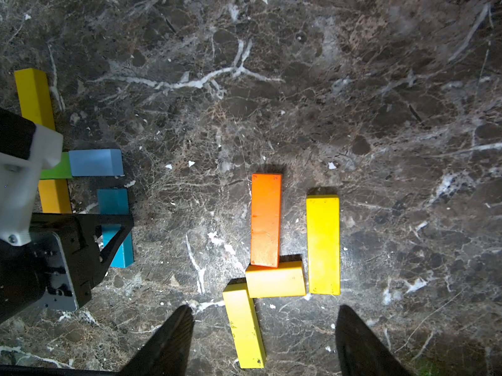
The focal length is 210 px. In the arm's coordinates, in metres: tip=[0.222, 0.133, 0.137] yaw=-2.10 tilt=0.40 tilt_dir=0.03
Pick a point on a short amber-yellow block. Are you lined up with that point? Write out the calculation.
Short amber-yellow block: at (275, 279)
Where the gripper would land: (291, 227)
Error right in the picture ≈ -0.013 m
Error up in the picture ≈ -0.048 m
Picture right, in the arm's axes = (cos(yaw), sin(yaw)) = (cos(-2.10), sin(-2.10)) = (-0.505, -0.863)
Picture up, in the arm's axes = (-sin(yaw), cos(yaw)) = (0.863, -0.505)
Move = error right × picture right + error up × picture up = -0.013 × (-0.505, -0.863) + (-0.048) × (0.863, -0.505) = (-0.035, 0.035) m
Target = tip + move = (0.222, 0.133) + (-0.035, 0.035) = (0.187, 0.168) m
Distance to move = √((-0.035)² + 0.035²) = 0.049 m
Lined up (within 0.02 m)? 0.049 ≥ 0.02, so no
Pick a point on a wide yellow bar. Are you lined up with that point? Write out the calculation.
Wide yellow bar: at (323, 243)
Where the gripper would land: (291, 227)
Error right in the picture ≈ 0.033 m
Error up in the picture ≈ -0.009 m
Picture right, in the arm's axes = (cos(yaw), sin(yaw)) = (cos(-2.10), sin(-2.10)) = (-0.505, -0.863)
Picture up, in the arm's axes = (-sin(yaw), cos(yaw)) = (0.863, -0.505)
Move = error right × picture right + error up × picture up = 0.033 × (-0.505, -0.863) + (-0.009) × (0.863, -0.505) = (-0.024, -0.024) m
Target = tip + move = (0.222, 0.133) + (-0.024, -0.024) = (0.198, 0.109) m
Distance to move = √((-0.024)² + (-0.024)²) = 0.034 m
Lined up (within 0.02 m)? 0.034 ≥ 0.02, so no
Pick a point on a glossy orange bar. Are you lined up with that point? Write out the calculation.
Glossy orange bar: at (265, 220)
Where the gripper would land: (291, 227)
Error right in the picture ≈ -0.023 m
Error up in the picture ≈ 0.010 m
Picture right, in the arm's axes = (cos(yaw), sin(yaw)) = (cos(-2.10), sin(-2.10)) = (-0.505, -0.863)
Picture up, in the arm's axes = (-sin(yaw), cos(yaw)) = (0.863, -0.505)
Move = error right × picture right + error up × picture up = -0.023 × (-0.505, -0.863) + 0.010 × (0.863, -0.505) = (0.020, 0.015) m
Target = tip + move = (0.222, 0.133) + (0.020, 0.015) = (0.242, 0.148) m
Distance to move = √(0.020² + 0.015²) = 0.025 m
Lined up (within 0.02 m)? 0.025 ≥ 0.02, so no
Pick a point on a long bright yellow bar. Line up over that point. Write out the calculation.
Long bright yellow bar: at (243, 325)
Where the gripper would land: (291, 227)
Error right in the picture ≈ -0.048 m
Error up in the picture ≈ -0.104 m
Picture right, in the arm's axes = (cos(yaw), sin(yaw)) = (cos(-2.10), sin(-2.10)) = (-0.505, -0.863)
Picture up, in the arm's axes = (-sin(yaw), cos(yaw)) = (0.863, -0.505)
Move = error right × picture right + error up × picture up = -0.048 × (-0.505, -0.863) + (-0.104) × (0.863, -0.505) = (-0.066, 0.094) m
Target = tip + move = (0.222, 0.133) + (-0.066, 0.094) = (0.156, 0.227) m
Distance to move = √((-0.066)² + 0.094²) = 0.115 m
Lined up to begin with (within 0.02 m)? 0.115 ≥ 0.02, so no
